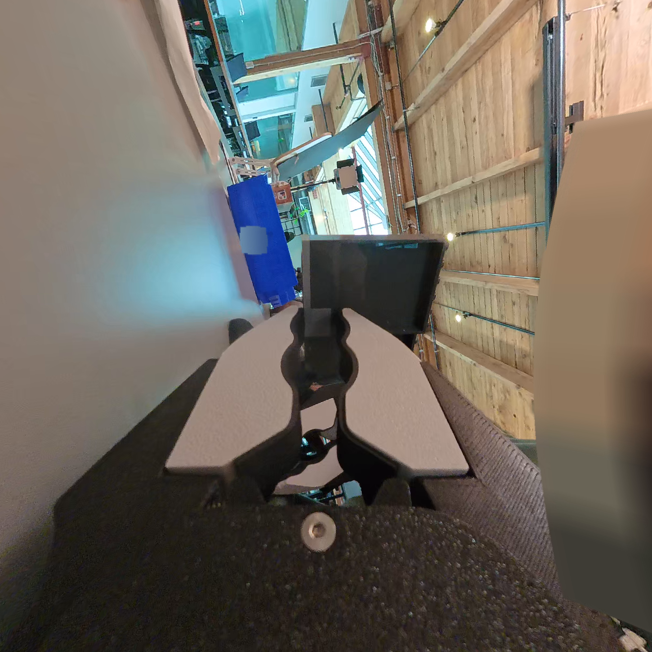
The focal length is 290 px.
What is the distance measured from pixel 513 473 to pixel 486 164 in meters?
4.43

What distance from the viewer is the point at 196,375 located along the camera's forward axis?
86 mm

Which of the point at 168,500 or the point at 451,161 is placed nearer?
the point at 168,500

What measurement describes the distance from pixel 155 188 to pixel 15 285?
0.527ft

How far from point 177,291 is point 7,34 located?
0.401 ft

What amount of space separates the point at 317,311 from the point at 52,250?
0.320 ft

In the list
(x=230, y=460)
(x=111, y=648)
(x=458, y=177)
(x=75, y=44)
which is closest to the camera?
(x=111, y=648)

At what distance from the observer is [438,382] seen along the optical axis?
0.09 metres

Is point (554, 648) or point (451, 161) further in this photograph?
point (451, 161)

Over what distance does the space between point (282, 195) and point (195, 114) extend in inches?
25.97

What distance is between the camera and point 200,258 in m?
0.28

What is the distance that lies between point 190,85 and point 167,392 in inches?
16.85

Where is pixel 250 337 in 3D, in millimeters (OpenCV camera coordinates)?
(-27, 4, 103)

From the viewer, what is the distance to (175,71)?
37.2 centimetres

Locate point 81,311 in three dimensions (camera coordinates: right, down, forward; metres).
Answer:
(-0.087, -0.005, 0.103)

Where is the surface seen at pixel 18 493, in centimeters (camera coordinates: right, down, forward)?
(-7.2, 3.9, 6.6)

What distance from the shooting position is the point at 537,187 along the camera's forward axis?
2.96 meters

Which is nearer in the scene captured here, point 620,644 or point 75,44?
point 620,644

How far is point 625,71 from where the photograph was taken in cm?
206.9

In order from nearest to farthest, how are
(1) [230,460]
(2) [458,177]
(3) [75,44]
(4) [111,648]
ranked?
(4) [111,648], (1) [230,460], (3) [75,44], (2) [458,177]

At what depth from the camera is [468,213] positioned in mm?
4075

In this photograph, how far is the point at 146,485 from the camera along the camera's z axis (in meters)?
0.06

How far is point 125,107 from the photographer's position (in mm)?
197
